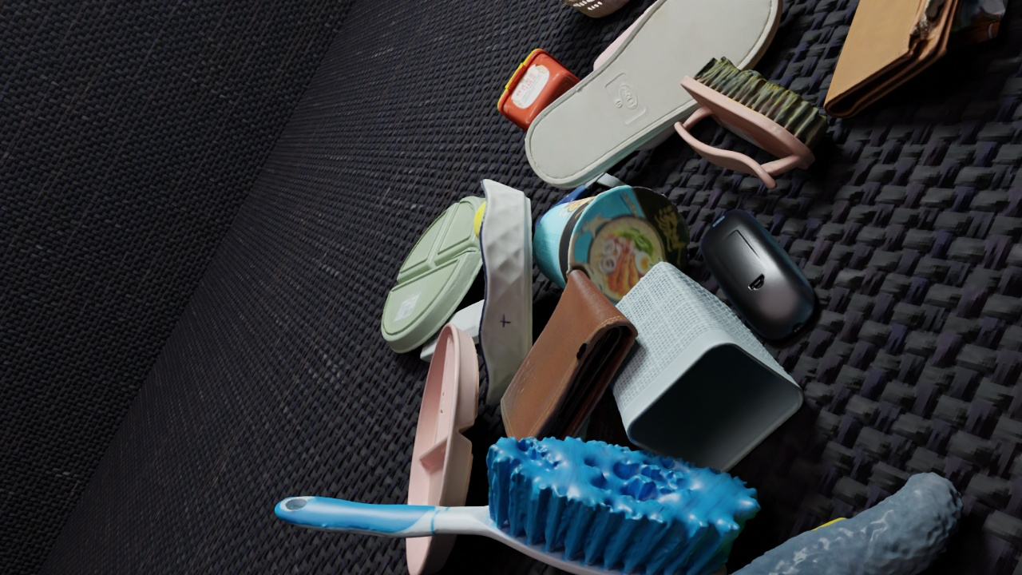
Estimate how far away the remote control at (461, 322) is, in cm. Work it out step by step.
Opposite edges: (420, 358), (484, 300)
Physical size across the line of sight ≈ 9.9 cm
Size in pixels = √((484 - 420)² + (358 - 300)²) = 86 px
Focal length ≈ 730 px
Depth = focal length × physical size / size in pixels = 730 × 9.9 / 86 = 84.0 cm
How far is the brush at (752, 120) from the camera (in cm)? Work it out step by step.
Opposite edges: (680, 83), (815, 143)
Physical size across the line of sight ≈ 11.6 cm
Size in pixels = √((815 - 680)² + (143 - 83)²) = 148 px
Depth = focal length × physical size / size in pixels = 730 × 11.6 / 148 = 57.2 cm
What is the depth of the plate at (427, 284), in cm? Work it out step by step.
Opposite edges: (484, 198), (390, 348)
Physical size across the line of sight ≈ 22.6 cm
Size in pixels = √((484 - 390)² + (348 - 198)²) = 177 px
Depth = focal length × physical size / size in pixels = 730 × 22.6 / 177 = 93.2 cm
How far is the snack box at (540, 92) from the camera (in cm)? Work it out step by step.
Opposite edges: (559, 62), (506, 118)
Physical size across the line of sight ≈ 9.2 cm
Size in pixels = √((559 - 506)² + (118 - 62)²) = 77 px
Depth = focal length × physical size / size in pixels = 730 × 9.2 / 77 = 87.2 cm
